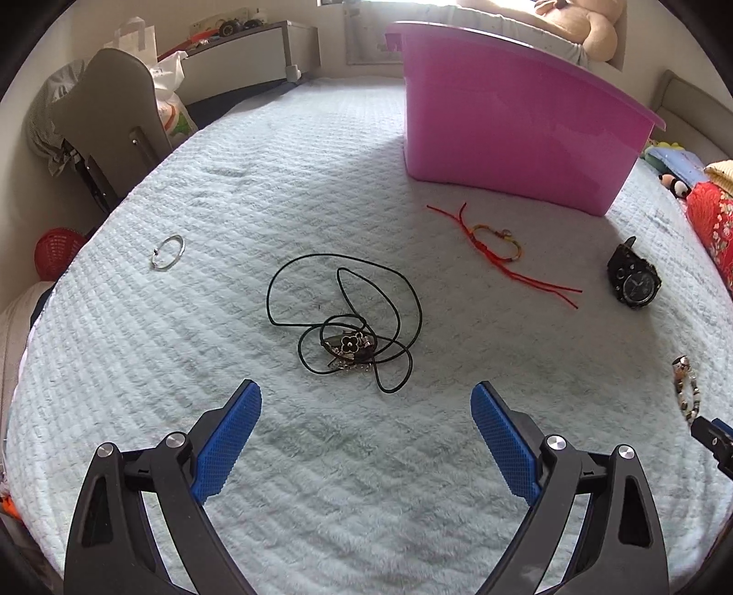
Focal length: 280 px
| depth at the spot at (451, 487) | 12.1 centimeters |
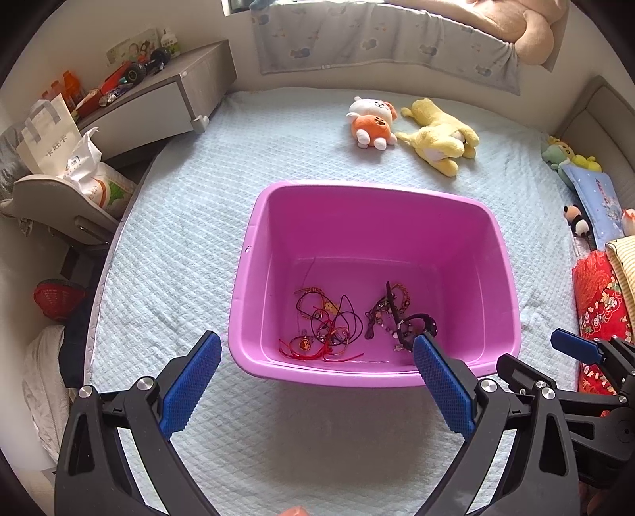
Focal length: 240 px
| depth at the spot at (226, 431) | 33.9 centimeters |
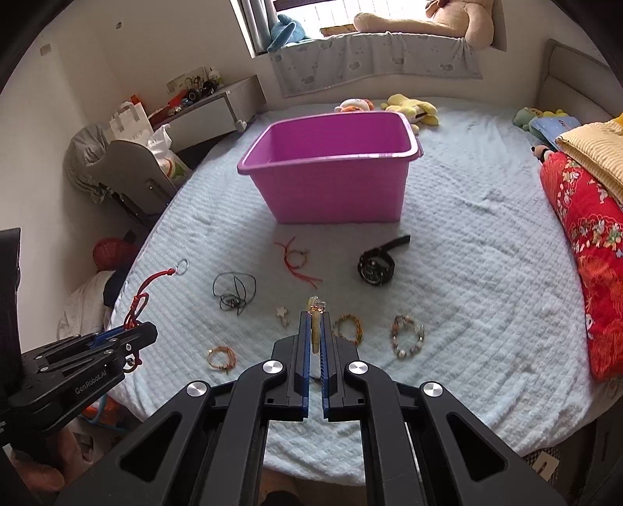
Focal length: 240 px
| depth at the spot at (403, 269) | 43.6 centimeters |
